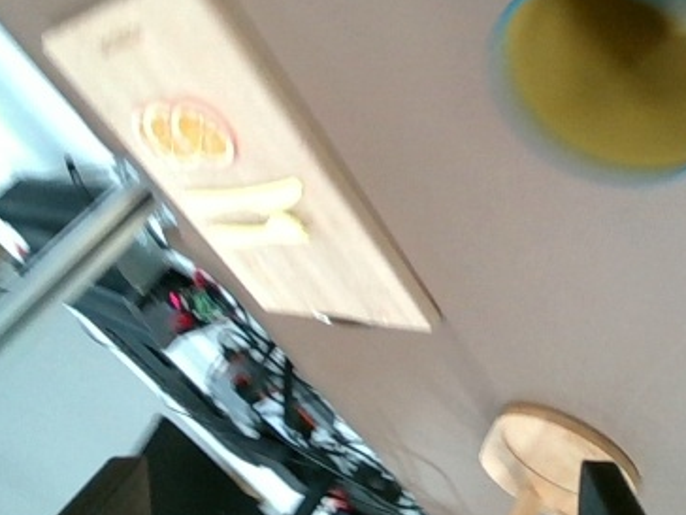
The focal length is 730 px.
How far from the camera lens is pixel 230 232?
26.25 inches

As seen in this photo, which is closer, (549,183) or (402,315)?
(549,183)

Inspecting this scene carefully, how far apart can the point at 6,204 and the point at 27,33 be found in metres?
0.343

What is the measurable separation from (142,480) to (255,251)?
533 mm

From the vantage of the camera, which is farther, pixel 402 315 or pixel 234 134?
pixel 402 315

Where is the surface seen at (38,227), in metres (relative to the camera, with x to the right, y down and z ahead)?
(-0.362, -0.037, 0.908)

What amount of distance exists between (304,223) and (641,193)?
283mm

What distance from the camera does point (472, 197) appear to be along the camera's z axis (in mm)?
469

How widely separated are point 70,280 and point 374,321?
0.949 feet

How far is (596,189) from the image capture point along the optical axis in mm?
398

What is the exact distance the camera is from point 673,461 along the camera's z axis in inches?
22.31

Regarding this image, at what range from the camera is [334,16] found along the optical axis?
421mm

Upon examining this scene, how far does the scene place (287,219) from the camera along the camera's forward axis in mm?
589

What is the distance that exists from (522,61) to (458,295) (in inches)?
12.88

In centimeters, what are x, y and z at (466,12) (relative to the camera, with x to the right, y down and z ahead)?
(6.3, -12.4, 36.1)

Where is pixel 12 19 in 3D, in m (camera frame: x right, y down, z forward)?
(-0.290, -0.210, 0.660)

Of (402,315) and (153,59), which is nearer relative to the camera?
(153,59)

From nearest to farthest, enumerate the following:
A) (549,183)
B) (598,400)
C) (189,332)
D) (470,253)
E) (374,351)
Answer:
(549,183)
(470,253)
(598,400)
(374,351)
(189,332)

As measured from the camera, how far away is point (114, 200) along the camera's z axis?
0.738m

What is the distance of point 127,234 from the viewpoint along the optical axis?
2.427 ft

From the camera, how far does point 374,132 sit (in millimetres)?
481

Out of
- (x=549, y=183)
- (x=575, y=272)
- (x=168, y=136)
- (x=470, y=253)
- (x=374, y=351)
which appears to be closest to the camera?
(x=549, y=183)

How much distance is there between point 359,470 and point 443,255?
0.647m
